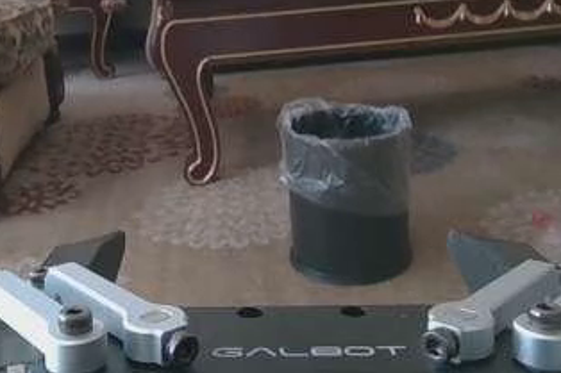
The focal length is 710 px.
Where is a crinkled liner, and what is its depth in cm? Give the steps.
Position in the image: (343, 150)
Opposite edges: (282, 153), (409, 160)
Apparent span = √((409 − 282)² + (160 − 153)²) = 127 px
Real span ≈ 21.6 cm
Depth = focal length × real span / apparent span = 710 × 21.6 / 127 = 120.8 cm
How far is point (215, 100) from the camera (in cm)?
247.4
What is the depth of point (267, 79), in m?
2.773
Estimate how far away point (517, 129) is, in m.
1.954
